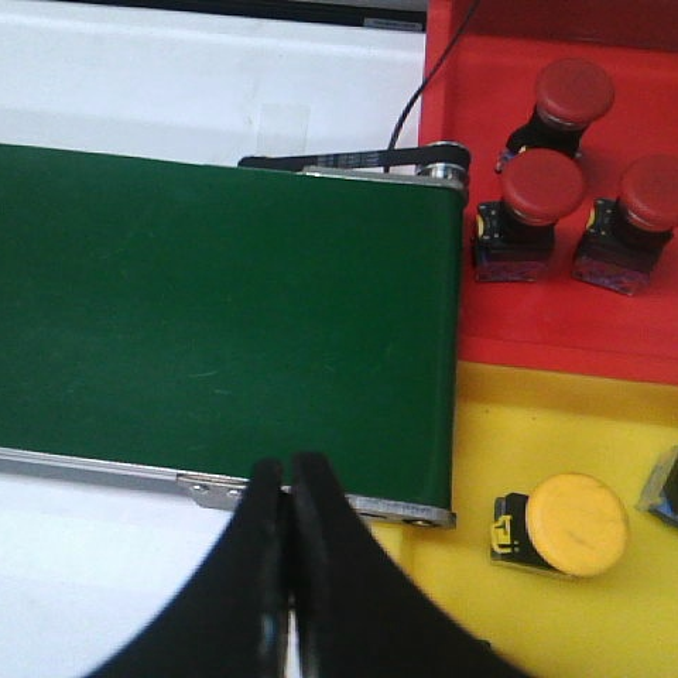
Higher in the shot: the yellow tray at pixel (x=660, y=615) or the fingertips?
the fingertips
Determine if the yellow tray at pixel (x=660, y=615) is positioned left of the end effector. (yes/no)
no
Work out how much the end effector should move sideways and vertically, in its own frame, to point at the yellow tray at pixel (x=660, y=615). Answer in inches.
6.6 in right; 6.5 in down
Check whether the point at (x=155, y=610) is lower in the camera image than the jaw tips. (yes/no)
yes
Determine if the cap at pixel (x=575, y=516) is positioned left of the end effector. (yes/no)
no
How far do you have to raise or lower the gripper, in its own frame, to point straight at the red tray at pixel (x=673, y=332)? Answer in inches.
2.5 in down
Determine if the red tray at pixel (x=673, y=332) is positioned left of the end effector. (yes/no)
no
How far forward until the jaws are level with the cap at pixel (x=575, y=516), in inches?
4.9 in
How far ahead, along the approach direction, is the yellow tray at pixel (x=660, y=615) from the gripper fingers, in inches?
6.1 in
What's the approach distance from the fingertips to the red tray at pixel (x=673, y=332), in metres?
0.249 m
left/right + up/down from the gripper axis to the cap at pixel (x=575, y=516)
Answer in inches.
4.2 in right; 3.5 in down
